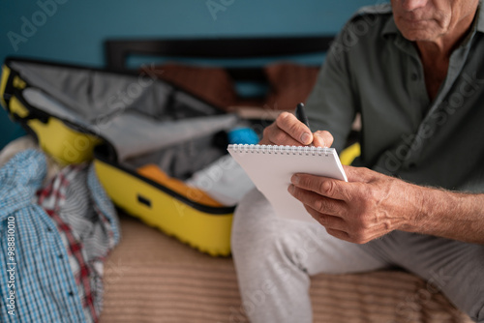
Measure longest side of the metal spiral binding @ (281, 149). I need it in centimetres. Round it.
Approximately 13 centimetres
